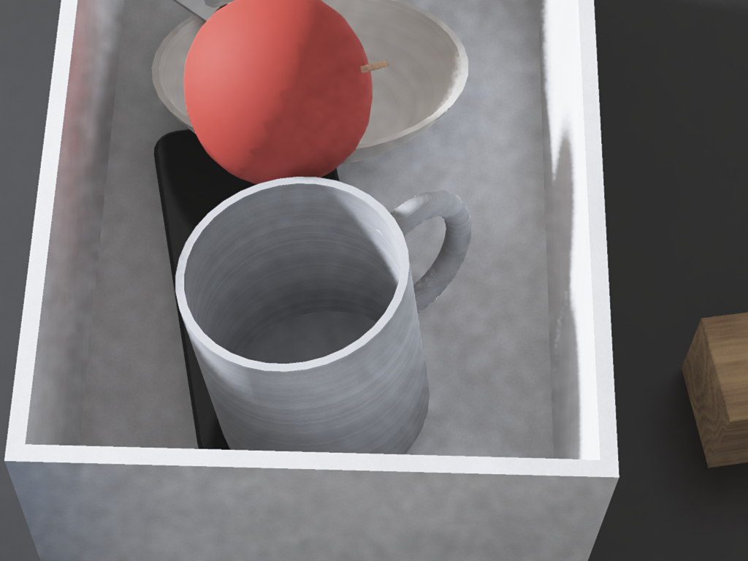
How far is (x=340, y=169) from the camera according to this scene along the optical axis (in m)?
0.793

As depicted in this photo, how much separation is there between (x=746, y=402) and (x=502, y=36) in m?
0.221

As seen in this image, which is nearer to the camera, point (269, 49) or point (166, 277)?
point (269, 49)

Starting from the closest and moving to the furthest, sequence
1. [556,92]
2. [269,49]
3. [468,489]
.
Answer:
[468,489], [269,49], [556,92]

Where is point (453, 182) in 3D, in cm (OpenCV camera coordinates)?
(3.4, -4.2, 79.2)

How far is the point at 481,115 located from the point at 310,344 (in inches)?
5.67

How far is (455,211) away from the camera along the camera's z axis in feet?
2.253

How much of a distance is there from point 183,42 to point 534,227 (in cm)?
17.2

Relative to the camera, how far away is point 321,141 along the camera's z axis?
0.668 metres

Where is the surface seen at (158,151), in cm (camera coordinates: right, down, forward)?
(-9.2, -5.5, 78.5)

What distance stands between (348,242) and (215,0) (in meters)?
0.190

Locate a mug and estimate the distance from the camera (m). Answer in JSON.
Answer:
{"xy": [312, 303], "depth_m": 0.737}

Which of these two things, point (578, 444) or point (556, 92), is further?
point (556, 92)

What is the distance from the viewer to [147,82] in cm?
81.2

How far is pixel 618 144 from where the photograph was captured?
0.808 m

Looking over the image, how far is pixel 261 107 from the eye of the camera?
658 millimetres

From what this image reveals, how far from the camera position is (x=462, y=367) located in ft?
2.456

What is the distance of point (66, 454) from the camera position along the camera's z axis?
598 millimetres
